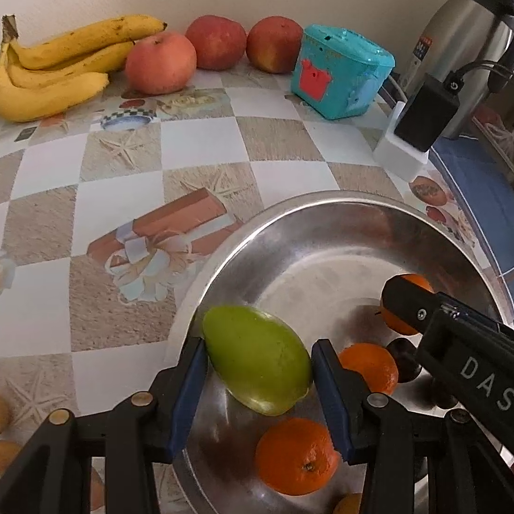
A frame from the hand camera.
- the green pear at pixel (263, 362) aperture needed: 1.4 inches
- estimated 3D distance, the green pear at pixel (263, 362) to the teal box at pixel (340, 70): 9.9 inches
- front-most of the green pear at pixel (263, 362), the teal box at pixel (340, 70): the green pear
